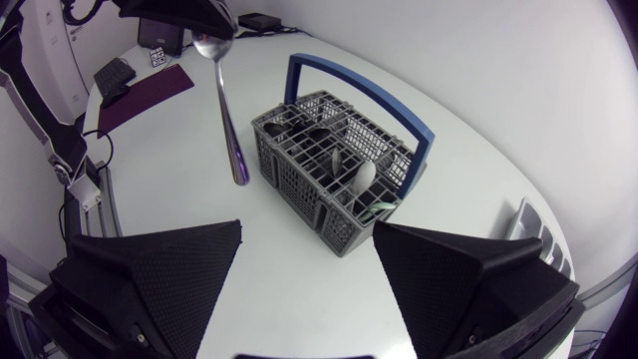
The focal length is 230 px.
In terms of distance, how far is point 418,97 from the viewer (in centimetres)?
63.5

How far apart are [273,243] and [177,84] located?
23.25 inches

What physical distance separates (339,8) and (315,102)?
0.637 metres

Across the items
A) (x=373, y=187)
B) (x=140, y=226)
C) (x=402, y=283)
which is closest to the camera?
(x=402, y=283)

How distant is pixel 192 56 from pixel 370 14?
0.693m

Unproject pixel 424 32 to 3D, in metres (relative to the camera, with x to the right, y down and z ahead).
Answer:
(0.354, -0.420, 0.546)

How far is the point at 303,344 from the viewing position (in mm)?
233

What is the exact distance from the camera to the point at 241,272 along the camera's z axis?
29.2 cm

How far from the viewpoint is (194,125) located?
1.575ft

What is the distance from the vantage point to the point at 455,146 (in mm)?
505

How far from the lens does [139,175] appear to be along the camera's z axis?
37.8 centimetres

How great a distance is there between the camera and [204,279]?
69mm

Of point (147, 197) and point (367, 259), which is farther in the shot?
point (147, 197)

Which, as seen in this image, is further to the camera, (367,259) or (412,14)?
(412,14)

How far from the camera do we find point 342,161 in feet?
0.871

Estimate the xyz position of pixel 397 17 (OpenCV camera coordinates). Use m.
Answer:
(0.285, -0.491, 0.581)

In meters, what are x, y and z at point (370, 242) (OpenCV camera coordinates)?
(0.095, 0.118, 0.336)

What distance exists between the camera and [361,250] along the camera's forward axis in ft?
1.074

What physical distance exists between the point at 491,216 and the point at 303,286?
1.391 feet

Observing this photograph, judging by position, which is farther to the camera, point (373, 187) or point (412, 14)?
point (412, 14)

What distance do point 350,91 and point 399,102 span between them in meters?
0.433

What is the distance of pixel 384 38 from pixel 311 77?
12.23 inches

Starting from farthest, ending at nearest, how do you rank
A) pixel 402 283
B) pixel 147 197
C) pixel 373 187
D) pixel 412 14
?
pixel 412 14, pixel 147 197, pixel 373 187, pixel 402 283
